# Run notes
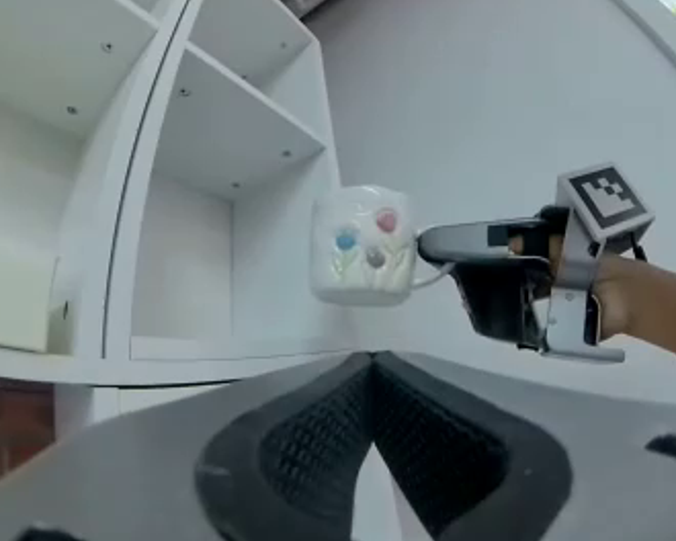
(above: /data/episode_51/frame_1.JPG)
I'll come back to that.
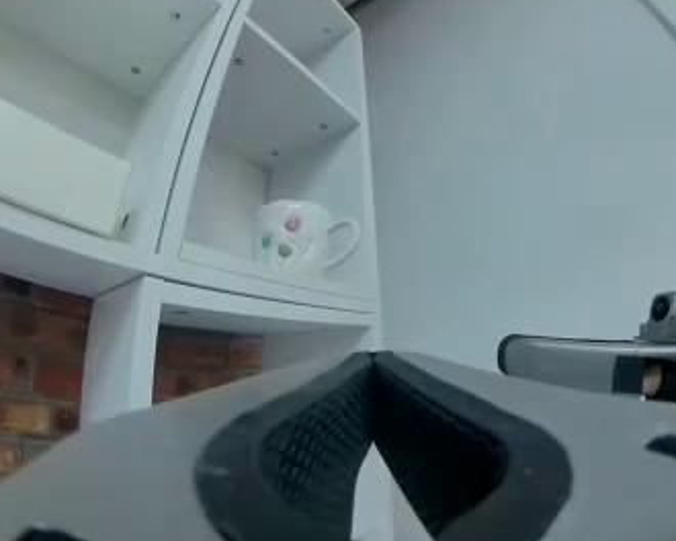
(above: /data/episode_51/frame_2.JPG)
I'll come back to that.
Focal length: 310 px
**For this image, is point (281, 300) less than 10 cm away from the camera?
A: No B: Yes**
A

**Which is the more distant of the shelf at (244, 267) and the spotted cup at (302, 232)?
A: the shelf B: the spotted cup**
B

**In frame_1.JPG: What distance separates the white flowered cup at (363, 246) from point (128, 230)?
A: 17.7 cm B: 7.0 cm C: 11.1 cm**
A

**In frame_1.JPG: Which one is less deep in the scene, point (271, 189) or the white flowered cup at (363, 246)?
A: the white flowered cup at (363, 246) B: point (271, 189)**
A

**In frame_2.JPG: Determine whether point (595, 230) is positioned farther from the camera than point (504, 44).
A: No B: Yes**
A

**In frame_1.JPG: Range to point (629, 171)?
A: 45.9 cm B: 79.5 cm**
A

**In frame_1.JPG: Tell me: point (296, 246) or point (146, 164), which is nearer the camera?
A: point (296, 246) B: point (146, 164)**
B

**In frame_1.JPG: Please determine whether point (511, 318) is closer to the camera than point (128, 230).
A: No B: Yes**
A

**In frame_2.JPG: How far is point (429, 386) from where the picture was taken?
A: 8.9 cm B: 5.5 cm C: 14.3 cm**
A

